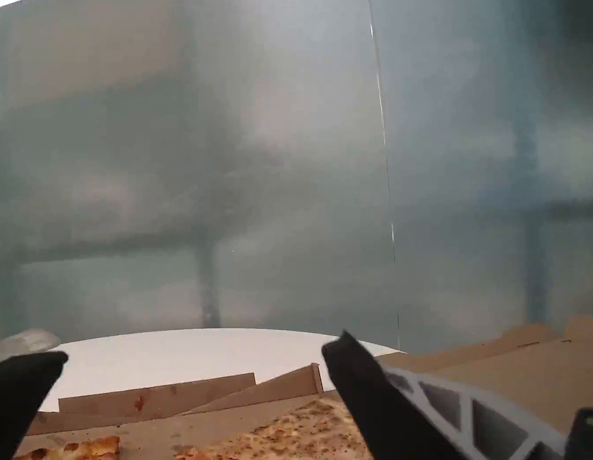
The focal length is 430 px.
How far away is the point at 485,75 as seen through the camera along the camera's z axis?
99.9cm

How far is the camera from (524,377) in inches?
22.20

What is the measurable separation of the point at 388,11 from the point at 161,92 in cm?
57.0

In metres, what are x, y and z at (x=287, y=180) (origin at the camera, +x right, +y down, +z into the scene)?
(-0.014, -0.120, 1.028)

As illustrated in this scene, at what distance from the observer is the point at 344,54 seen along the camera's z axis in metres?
1.014

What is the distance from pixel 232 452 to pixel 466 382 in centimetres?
33.4

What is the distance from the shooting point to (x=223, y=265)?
3.414 ft

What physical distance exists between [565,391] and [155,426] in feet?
1.590

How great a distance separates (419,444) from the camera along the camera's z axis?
79 millimetres

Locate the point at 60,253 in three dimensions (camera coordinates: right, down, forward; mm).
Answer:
(-633, 61, 1060)

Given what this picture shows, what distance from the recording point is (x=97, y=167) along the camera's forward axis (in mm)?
1052

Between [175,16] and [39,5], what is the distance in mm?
426

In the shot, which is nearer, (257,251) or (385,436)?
(385,436)

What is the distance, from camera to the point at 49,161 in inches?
41.62

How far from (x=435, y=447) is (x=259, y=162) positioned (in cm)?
98.2

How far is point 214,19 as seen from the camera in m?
1.029

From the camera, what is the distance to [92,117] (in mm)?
1050

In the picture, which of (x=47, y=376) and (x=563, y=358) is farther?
(x=563, y=358)

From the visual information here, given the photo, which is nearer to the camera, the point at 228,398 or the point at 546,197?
the point at 228,398

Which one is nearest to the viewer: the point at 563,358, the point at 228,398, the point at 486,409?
the point at 486,409

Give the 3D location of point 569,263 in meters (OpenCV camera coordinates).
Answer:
(0.615, 0.072, 0.996)

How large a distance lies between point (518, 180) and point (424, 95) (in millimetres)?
277

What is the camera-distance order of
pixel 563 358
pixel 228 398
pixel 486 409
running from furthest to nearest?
pixel 563 358
pixel 228 398
pixel 486 409
